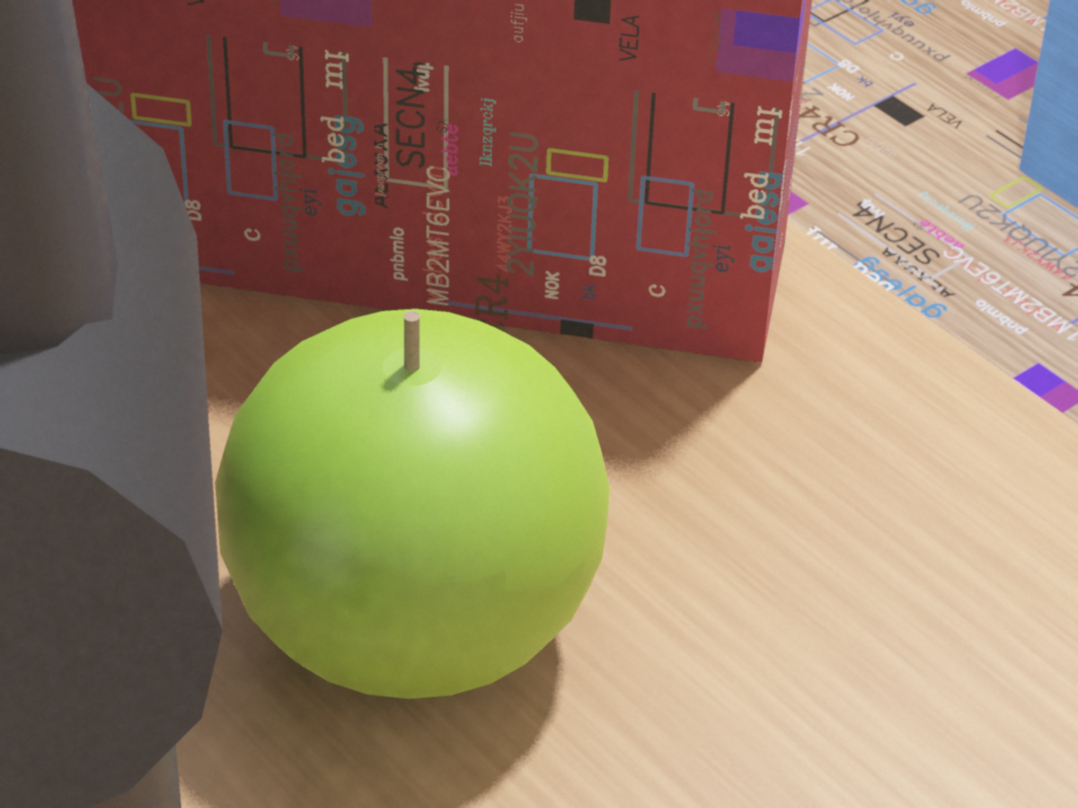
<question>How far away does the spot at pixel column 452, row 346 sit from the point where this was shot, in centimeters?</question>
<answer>42.2 cm</answer>
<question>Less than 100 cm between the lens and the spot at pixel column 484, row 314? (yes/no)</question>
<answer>Yes</answer>
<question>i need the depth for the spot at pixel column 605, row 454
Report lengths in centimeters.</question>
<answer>48.9 cm</answer>
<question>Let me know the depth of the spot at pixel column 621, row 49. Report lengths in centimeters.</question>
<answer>46.8 cm</answer>
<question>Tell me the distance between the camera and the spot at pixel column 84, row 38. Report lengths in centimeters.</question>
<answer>48.7 cm</answer>
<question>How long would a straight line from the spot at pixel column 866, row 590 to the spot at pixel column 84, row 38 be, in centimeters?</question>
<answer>17.1 cm</answer>
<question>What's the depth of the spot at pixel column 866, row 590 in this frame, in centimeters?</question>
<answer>46.5 cm</answer>
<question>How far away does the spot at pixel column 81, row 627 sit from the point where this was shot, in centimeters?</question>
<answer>25.4 cm</answer>
